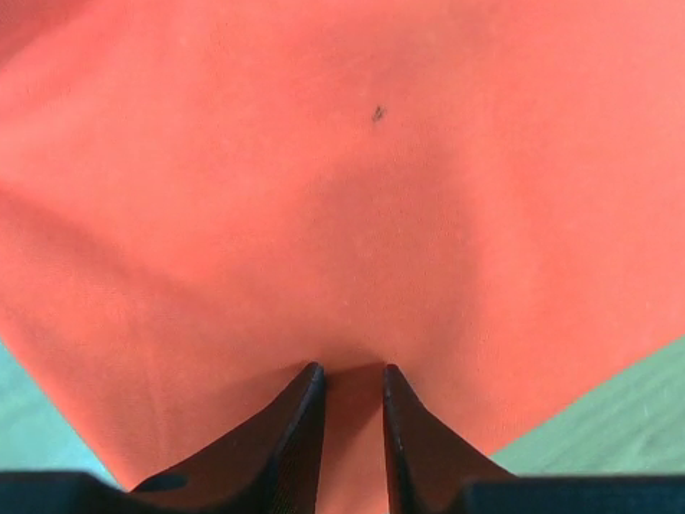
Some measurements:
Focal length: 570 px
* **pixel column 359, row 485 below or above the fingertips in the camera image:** below
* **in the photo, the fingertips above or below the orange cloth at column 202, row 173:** below
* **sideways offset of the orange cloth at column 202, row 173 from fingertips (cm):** left by 3.4
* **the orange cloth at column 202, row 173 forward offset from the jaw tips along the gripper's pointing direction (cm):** 2.7
